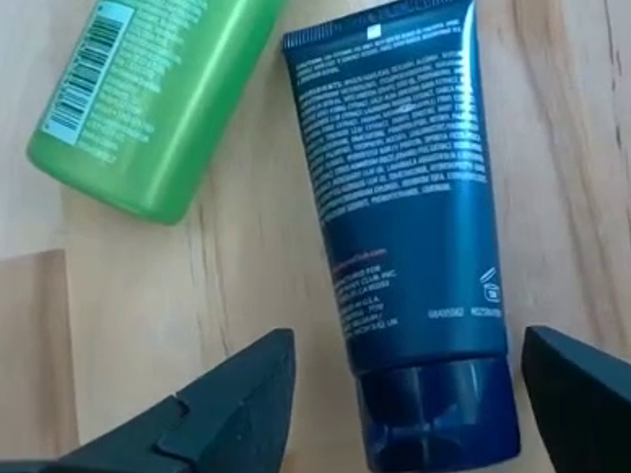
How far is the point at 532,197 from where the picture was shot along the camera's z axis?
0.364ft

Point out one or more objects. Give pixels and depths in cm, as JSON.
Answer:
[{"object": "green bottle", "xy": [155, 75], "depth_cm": 11.5}, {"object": "navy tube", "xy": [397, 229], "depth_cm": 9.7}]

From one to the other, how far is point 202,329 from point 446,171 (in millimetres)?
71

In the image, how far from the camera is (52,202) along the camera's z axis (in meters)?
0.149

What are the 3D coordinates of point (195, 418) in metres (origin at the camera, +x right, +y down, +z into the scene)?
(-0.015, 0.023, 0.067)

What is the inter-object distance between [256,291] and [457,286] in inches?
2.12

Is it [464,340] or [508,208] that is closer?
[464,340]

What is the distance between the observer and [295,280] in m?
0.125

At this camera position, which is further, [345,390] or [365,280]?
[345,390]

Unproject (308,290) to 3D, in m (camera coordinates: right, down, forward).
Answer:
(-0.001, 0.013, 0.124)

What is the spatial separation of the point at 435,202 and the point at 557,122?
39 millimetres

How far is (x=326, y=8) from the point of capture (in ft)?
0.431

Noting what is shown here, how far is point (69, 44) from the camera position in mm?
153

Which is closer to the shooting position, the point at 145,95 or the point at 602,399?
the point at 602,399

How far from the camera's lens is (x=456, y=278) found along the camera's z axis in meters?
0.092

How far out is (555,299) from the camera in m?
0.107

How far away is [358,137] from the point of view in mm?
107

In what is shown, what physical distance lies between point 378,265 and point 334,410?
4.1 cm
